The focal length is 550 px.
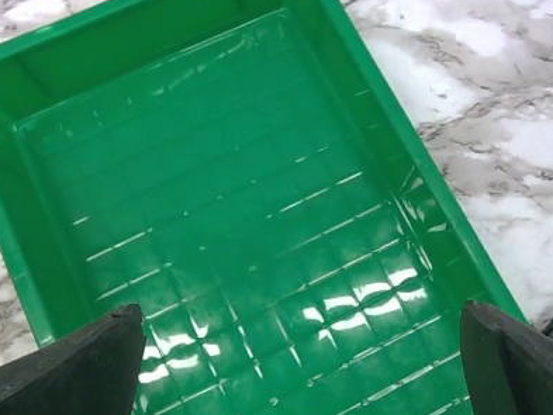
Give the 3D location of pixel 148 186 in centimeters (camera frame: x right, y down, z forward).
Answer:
(-8.7, -1.4, 39.1)

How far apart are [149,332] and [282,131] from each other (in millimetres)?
165

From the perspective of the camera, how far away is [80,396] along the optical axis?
0.112 metres

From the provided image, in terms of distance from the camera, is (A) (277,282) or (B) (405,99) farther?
(B) (405,99)

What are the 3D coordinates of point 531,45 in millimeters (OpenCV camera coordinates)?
(194, -123, 413)

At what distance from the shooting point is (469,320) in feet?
0.454

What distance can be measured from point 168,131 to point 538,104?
0.271m

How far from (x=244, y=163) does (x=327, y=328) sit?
0.128m

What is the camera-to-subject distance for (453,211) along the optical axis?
12.35 inches

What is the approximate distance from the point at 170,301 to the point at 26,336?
3.81 inches

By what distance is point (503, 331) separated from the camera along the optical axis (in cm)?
11.2

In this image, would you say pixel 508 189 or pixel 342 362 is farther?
pixel 508 189

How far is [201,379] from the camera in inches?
13.77

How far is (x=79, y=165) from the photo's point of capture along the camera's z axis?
39.8 centimetres

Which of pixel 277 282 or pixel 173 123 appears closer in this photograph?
pixel 277 282

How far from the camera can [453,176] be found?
384mm

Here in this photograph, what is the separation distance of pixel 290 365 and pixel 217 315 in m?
0.058

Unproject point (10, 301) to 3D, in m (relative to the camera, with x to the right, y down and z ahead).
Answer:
(-0.175, 0.063, 0.374)

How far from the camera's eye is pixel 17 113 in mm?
401

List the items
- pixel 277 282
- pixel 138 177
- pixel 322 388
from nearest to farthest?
pixel 322 388 → pixel 277 282 → pixel 138 177

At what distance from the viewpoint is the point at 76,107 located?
1.347 ft

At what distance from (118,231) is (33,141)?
92mm

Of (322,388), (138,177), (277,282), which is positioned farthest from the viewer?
(138,177)
